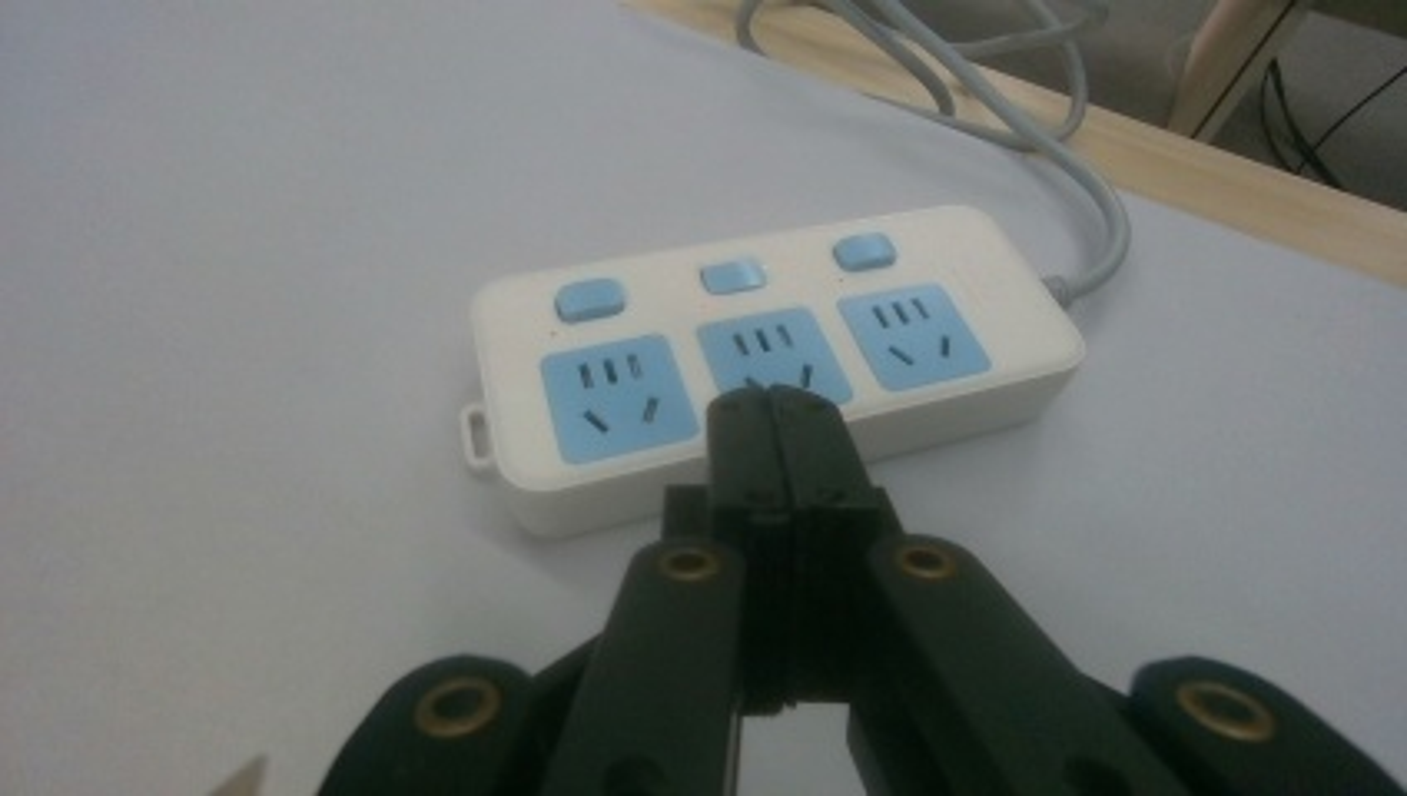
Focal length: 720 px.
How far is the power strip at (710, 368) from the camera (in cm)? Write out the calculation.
Physical span ≈ 17.5 cm
Edges: (462, 422), (1049, 296)
Span in the image = sqrt((1049 - 462)^2 + (422 - 296)^2) = 600 px
Distance from the camera = focal length * physical span / span in the image = 720 * 17.5 / 600 = 21.0 cm
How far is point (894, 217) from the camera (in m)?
0.231
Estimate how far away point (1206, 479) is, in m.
0.217
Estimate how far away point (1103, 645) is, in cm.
18.5
